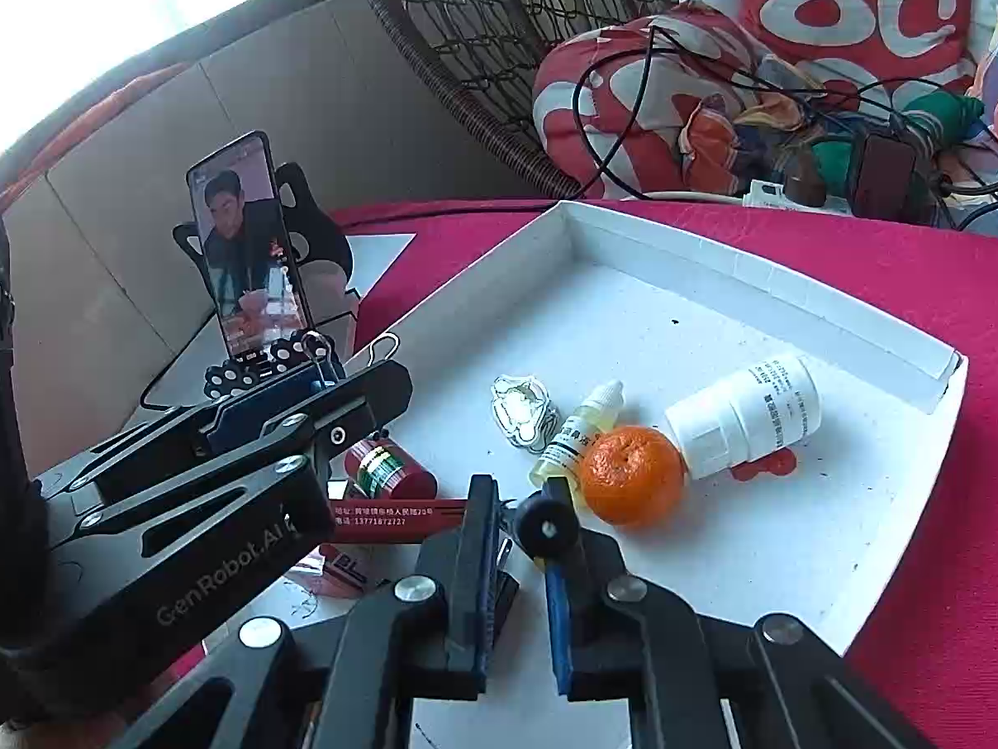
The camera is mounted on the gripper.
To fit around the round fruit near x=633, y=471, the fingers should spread 1.6 inches.
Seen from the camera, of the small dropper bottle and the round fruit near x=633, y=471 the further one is the small dropper bottle.
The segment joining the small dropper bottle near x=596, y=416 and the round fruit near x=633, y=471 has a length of 1.6 inches.
